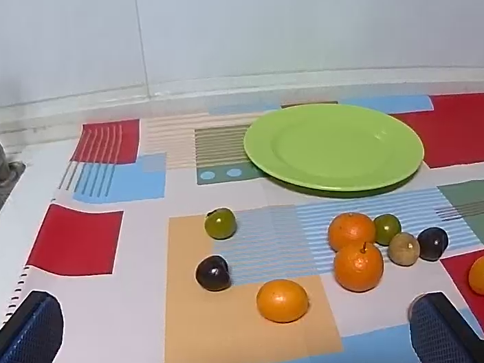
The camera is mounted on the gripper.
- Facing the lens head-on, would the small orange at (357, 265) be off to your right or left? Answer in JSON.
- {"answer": "left"}
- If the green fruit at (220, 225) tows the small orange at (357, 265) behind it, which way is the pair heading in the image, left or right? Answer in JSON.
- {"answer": "left"}
